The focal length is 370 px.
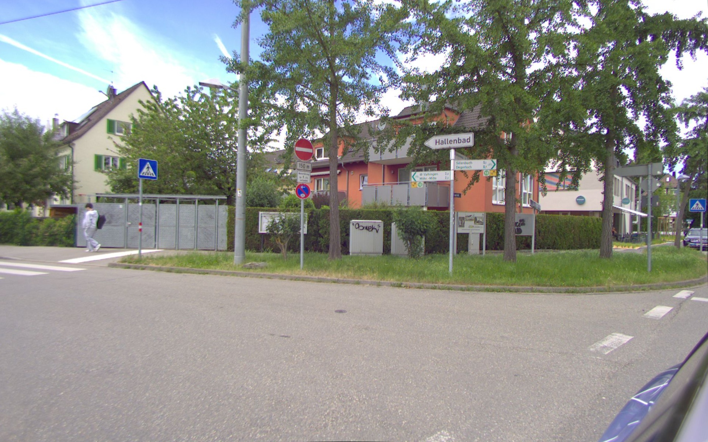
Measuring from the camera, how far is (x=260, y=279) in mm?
8917

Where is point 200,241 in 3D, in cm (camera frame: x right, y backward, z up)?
(-617, -1516, -99)

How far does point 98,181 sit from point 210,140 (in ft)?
44.5

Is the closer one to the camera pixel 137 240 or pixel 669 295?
pixel 669 295

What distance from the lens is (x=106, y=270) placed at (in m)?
10.1

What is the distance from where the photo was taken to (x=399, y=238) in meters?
12.8

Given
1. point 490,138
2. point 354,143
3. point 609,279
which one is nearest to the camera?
point 609,279

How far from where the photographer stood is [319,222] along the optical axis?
15.4m

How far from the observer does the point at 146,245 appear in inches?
600

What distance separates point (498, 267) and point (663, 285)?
4131 mm

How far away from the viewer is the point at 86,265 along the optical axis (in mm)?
11517

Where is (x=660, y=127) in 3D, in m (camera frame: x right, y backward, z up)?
(10.81, -12.70, 2.98)

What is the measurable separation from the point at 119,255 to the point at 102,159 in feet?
63.2

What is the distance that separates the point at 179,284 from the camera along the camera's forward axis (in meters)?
8.22

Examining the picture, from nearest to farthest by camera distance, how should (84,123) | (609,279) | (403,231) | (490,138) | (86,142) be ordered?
(609,279)
(490,138)
(403,231)
(86,142)
(84,123)

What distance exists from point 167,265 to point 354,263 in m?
5.51

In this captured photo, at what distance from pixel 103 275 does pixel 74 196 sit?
22811 mm

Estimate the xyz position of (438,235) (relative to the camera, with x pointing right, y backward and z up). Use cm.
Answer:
(396, -1617, -81)

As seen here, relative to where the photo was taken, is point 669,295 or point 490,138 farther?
point 490,138

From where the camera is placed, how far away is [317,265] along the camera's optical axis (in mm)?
9947

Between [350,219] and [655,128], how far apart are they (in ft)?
37.6

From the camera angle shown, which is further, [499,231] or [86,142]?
[86,142]

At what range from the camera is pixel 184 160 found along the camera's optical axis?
19.6 meters
